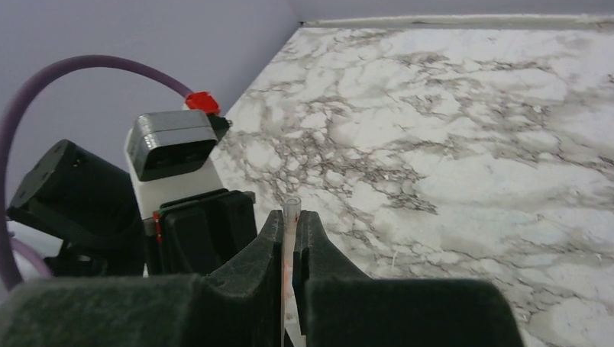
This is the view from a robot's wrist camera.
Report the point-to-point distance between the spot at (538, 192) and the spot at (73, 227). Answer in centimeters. ~43.6 cm
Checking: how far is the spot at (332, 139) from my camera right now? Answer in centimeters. ~55.7 cm
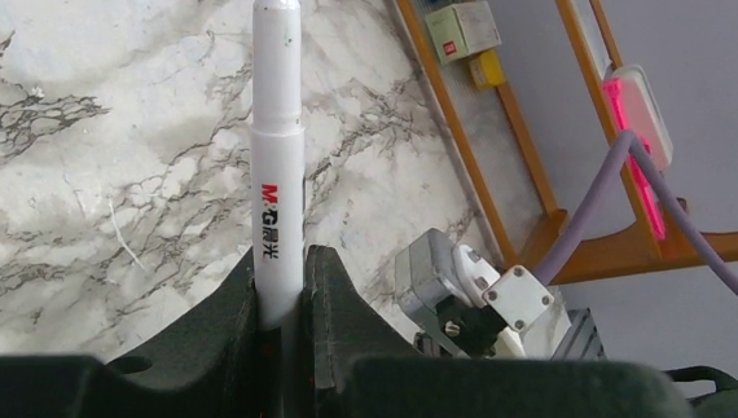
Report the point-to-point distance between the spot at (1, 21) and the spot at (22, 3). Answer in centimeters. ~1.7 cm
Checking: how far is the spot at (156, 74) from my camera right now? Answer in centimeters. ~32.2 cm
